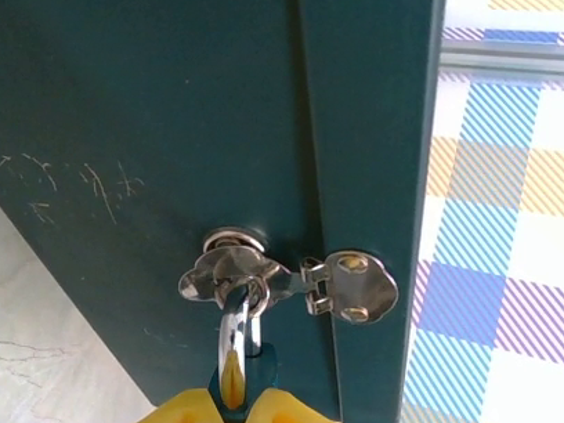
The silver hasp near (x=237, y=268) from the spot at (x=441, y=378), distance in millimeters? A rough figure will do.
629 mm.
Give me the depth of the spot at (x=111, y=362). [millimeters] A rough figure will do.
195 mm.
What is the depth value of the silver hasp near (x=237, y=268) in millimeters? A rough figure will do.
95 mm.
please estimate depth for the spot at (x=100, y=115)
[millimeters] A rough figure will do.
80 mm.
